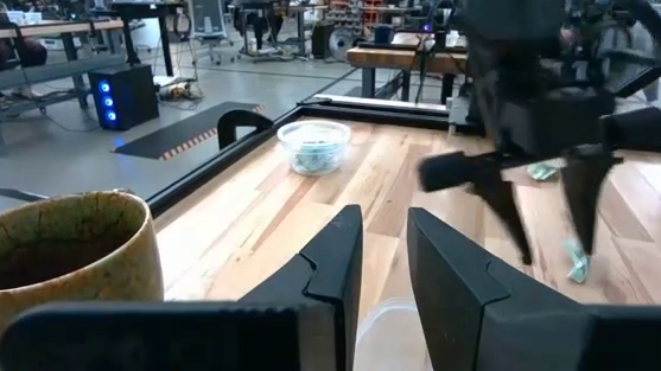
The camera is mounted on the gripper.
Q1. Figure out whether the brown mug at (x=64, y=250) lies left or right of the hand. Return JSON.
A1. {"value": "left"}

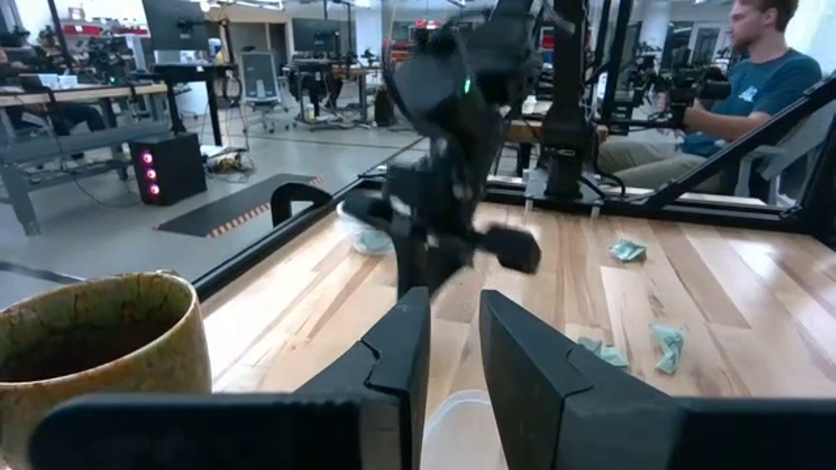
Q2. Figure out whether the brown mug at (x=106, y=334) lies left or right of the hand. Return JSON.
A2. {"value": "left"}

